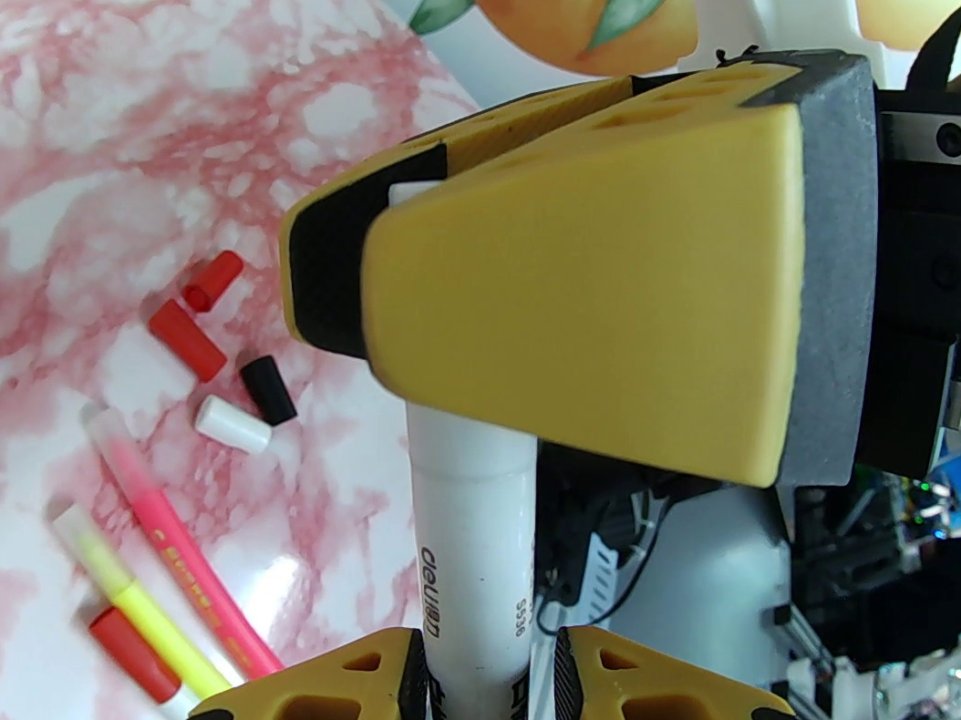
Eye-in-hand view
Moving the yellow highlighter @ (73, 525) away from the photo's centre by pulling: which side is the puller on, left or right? Left.
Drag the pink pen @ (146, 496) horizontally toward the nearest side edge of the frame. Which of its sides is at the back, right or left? Right.
